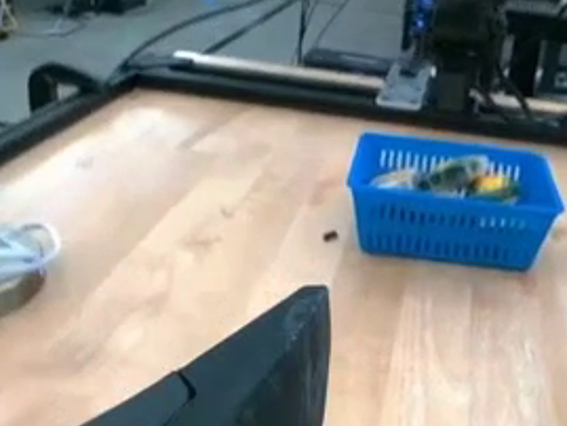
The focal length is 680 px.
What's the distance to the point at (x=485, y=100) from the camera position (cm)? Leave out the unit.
73.4

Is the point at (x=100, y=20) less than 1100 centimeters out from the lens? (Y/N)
Y

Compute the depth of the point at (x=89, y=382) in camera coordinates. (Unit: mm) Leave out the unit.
375

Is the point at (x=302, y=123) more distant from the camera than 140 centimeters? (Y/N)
N

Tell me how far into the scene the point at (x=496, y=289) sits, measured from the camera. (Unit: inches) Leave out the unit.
18.0

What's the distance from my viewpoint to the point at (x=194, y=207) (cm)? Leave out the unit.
55.8

